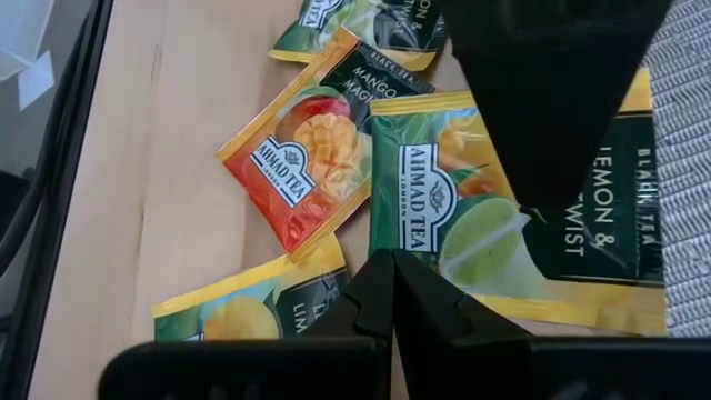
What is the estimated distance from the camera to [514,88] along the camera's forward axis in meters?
0.064

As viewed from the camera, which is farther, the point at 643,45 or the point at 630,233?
the point at 630,233

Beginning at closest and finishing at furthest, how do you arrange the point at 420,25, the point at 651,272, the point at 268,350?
the point at 268,350
the point at 651,272
the point at 420,25

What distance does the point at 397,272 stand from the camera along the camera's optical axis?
0.290 ft

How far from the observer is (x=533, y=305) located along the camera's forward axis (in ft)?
0.275

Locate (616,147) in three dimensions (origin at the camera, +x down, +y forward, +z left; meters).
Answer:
(-0.013, 0.090, -0.064)

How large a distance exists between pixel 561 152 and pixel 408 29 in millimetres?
73

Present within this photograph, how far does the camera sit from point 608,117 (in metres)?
0.064

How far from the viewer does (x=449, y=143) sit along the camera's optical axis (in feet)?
0.339

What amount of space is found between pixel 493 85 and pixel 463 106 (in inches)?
1.66

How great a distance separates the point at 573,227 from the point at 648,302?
2.1 centimetres

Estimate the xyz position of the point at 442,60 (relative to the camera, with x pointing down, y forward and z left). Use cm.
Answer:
(-4.5, 11.5, -2.6)

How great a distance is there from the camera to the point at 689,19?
3.73 inches

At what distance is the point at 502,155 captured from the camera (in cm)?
7.6

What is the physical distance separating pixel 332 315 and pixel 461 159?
59 millimetres

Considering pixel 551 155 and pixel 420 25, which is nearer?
pixel 551 155

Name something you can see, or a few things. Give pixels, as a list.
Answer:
- green lime packet (444, 217)
- red mango packet (298, 167)

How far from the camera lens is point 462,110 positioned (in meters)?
0.105
